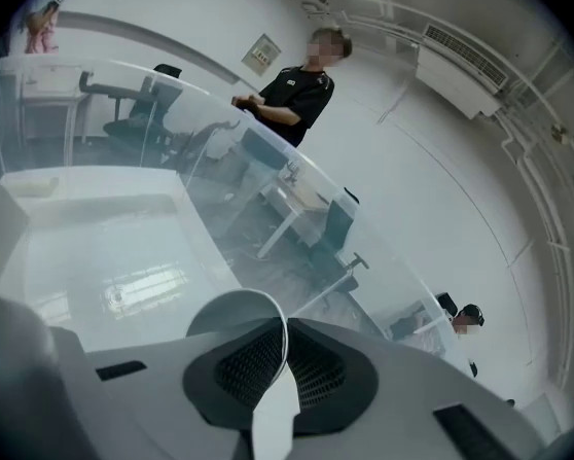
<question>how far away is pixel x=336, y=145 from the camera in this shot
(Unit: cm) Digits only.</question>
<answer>195</answer>
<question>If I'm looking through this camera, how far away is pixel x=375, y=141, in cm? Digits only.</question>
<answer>170</answer>
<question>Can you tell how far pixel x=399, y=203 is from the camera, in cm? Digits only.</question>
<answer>167</answer>
